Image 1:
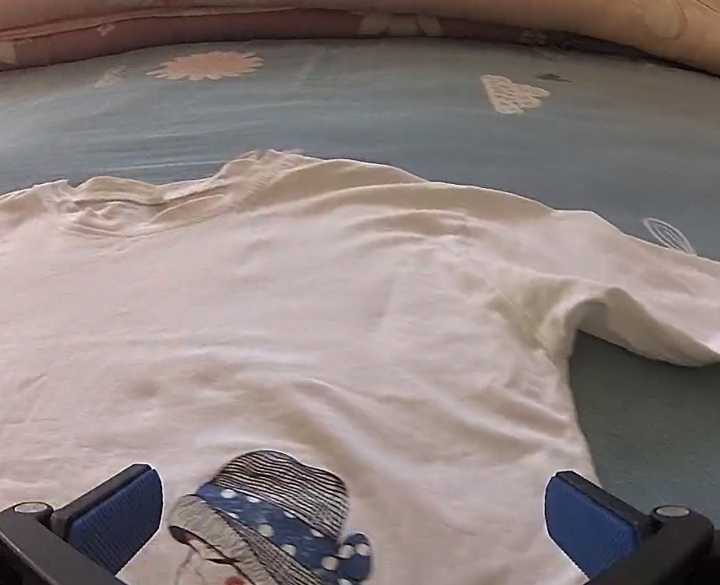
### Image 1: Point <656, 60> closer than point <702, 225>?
Nope.

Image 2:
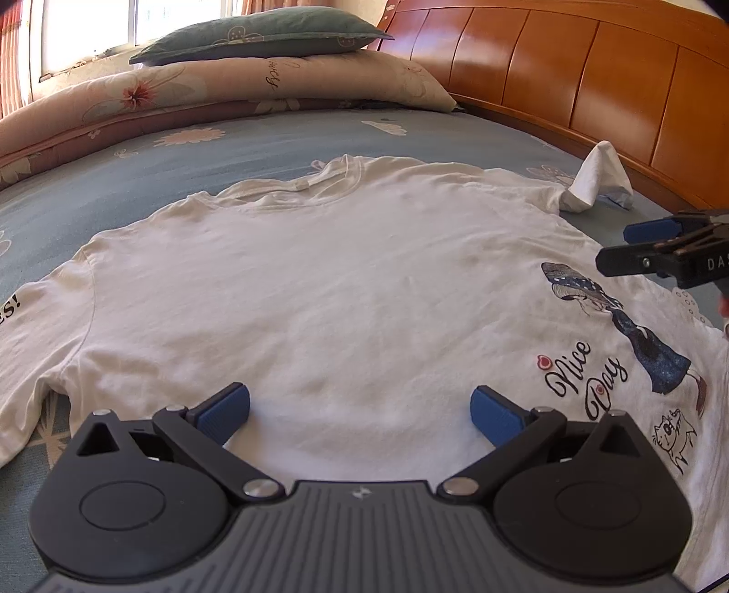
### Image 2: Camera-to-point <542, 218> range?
Roughly 32.4 cm from the viewpoint.

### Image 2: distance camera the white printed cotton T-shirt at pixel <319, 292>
About 20.9 cm from the camera.

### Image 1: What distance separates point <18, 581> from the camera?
I'd say 6.9 cm.

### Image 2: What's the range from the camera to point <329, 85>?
Around 74.4 cm.

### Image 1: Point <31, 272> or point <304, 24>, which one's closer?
Point <31, 272>, it seems.

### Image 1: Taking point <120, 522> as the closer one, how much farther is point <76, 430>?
Looks like 12.4 cm.

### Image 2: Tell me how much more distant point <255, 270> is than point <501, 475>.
Something like 16.1 cm.

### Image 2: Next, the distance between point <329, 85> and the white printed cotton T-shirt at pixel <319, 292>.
78.2 cm or so.

